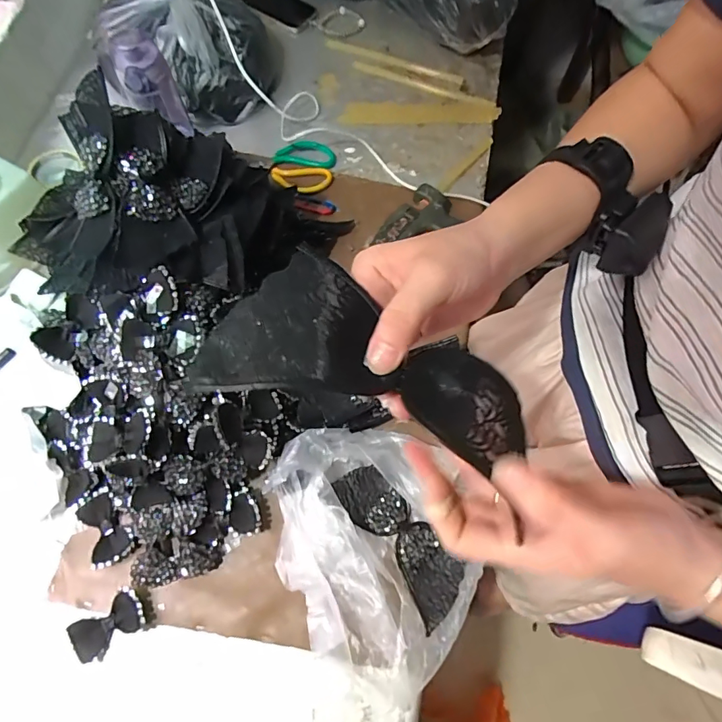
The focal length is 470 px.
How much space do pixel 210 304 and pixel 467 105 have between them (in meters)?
0.623

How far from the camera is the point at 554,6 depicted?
1230 millimetres

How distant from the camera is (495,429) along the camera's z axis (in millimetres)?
248

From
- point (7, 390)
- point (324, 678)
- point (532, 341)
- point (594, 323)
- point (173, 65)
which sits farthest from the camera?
point (173, 65)

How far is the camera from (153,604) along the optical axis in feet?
1.827

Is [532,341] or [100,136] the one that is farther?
[100,136]

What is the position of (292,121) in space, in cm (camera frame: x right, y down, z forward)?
(-12.0, -42.1, 82.9)

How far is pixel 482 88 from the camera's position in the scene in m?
0.888

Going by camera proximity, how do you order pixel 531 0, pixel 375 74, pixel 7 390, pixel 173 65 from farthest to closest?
pixel 531 0 > pixel 375 74 > pixel 173 65 > pixel 7 390

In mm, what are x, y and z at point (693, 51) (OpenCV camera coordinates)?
(208, -193, 294)

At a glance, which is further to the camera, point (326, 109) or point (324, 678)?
point (326, 109)

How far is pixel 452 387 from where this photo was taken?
0.854 feet

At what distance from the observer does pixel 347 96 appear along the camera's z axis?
855 millimetres

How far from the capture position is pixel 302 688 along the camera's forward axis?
0.526 meters

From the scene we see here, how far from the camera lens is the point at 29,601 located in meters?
0.557

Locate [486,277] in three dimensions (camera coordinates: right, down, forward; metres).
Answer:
(0.072, -0.048, 0.269)

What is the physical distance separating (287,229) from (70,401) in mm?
356

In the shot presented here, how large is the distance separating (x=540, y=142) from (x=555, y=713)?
152.8 centimetres

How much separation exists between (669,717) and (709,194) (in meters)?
1.346

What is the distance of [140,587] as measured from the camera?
1.831ft

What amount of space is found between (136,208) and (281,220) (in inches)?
7.03

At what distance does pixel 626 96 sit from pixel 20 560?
0.787m
